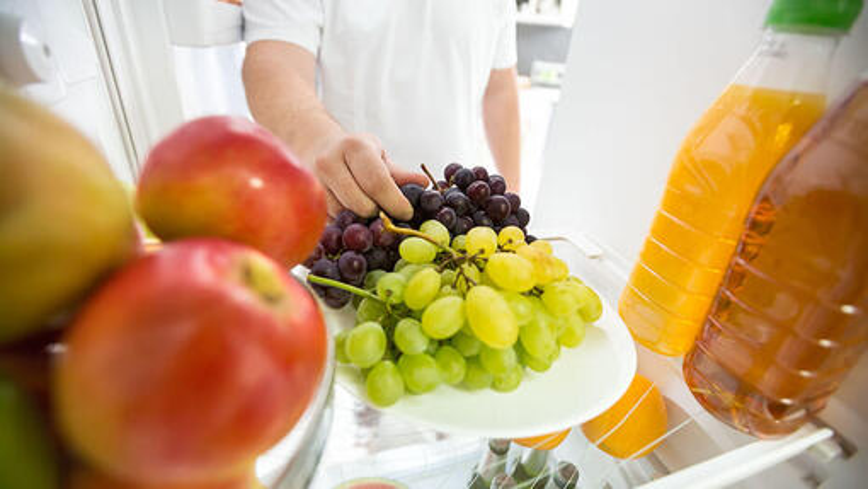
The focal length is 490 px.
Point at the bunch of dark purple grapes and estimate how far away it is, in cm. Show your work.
Pixel: (431, 203)
Endpoints: (310, 270), (504, 188)
Apparent size = sqrt((504 - 310)^2 + (270 - 188)^2) = 211 px
Real size ≈ 16.1 cm
Distance from the camera = focal length * real size / apparent size = 490 * 16.1 / 211 = 37.4 cm
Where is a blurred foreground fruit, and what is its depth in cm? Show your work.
Pixel: (189, 365)
Endpoints: (63, 433), (312, 297)
Apparent size = sqrt((312 - 63)^2 + (433 - 297)^2) = 284 px
Real size ≈ 8.5 cm
Distance from the camera = focal length * real size / apparent size = 490 * 8.5 / 284 = 14.7 cm
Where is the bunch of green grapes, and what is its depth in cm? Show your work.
Pixel: (463, 312)
Endpoints: (337, 343), (589, 288)
Apparent size = sqrt((589 - 337)^2 + (343 - 288)^2) = 258 px
Real size ≈ 16.1 cm
Distance from the camera = focal length * real size / apparent size = 490 * 16.1 / 258 = 30.6 cm
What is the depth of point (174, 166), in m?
0.194
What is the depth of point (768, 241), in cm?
29.4
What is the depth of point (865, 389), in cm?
30.5
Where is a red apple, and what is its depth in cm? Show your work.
Pixel: (232, 189)
Endpoints: (145, 162), (325, 217)
Apparent size = sqrt((325 - 145)^2 + (217 - 162)^2) = 188 px
Real size ≈ 7.7 cm
Distance from the camera = focal length * real size / apparent size = 490 * 7.7 / 188 = 20.1 cm
